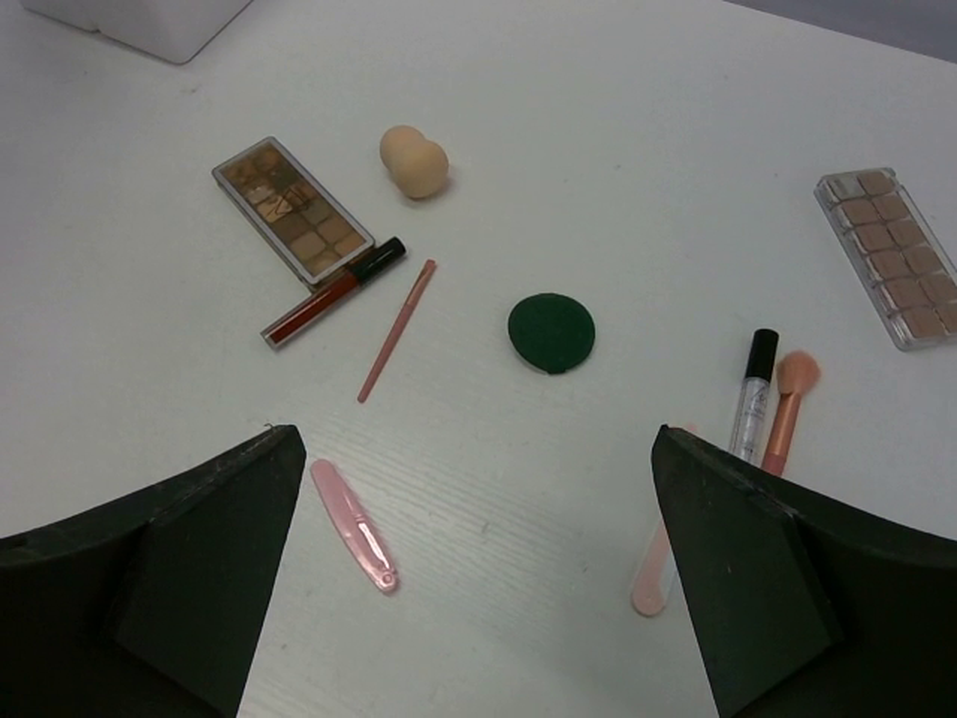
[request] Moving rightward in the image from the dark-red lip gloss tube at (334, 293), is the gripper heading toward or away from the black cap at (761, 356)?
[reply] Toward.
[request] Reading the image line by line, starting at the top like a page of text, which of the pink applicator at (794, 404) or the dark-red lip gloss tube at (334, 293) comes later?
[reply] The pink applicator.
[request] If the gripper were lined up over the pink applicator at (794, 404) but meant to reach the dark-red lip gloss tube at (334, 293), which way should it shift in the image, right or left?
[reply] Left.
[request] Scanning the photo from top to bottom, which of the dark-red lip gloss tube at (334, 293) or the pink applicator at (794, 404) would you reach last?
[reply] The pink applicator.
